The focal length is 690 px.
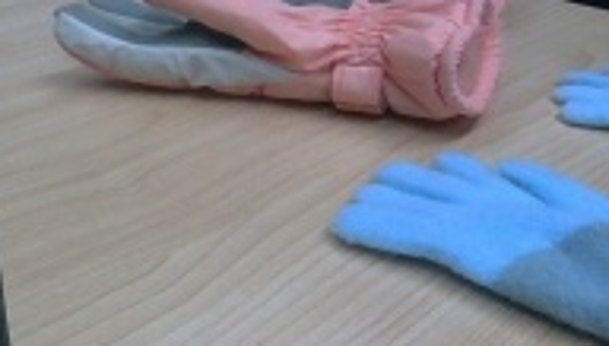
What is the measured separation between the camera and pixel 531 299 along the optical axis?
7.78 inches

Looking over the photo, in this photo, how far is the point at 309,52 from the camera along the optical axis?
11.92 inches

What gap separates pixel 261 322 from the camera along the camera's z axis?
7.67 inches

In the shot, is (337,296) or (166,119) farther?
(166,119)

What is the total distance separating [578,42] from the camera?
41.6cm

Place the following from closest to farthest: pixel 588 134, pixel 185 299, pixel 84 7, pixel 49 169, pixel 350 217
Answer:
pixel 185 299 → pixel 350 217 → pixel 49 169 → pixel 588 134 → pixel 84 7

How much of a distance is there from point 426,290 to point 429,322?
0.015 metres

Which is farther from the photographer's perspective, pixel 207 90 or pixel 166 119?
pixel 207 90

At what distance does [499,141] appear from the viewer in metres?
0.299

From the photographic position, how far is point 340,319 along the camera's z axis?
19.7cm

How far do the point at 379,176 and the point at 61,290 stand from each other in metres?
0.116

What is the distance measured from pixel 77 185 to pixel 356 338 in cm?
12.9

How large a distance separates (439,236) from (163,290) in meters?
0.088

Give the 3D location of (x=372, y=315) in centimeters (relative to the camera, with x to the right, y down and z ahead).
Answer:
(2.0, 4.2, 19.8)

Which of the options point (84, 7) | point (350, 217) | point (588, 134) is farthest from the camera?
point (84, 7)

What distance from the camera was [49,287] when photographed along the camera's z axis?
20.5 centimetres

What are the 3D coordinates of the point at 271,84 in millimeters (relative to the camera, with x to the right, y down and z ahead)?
(-15, -40, 317)

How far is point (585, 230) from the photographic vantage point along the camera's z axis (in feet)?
0.711

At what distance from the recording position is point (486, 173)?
0.252 metres

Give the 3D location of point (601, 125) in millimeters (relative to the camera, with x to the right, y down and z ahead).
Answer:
(132, -21, 315)

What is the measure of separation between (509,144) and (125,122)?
16.8 cm

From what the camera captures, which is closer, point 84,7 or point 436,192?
point 436,192

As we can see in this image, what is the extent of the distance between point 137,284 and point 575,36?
1.077 ft
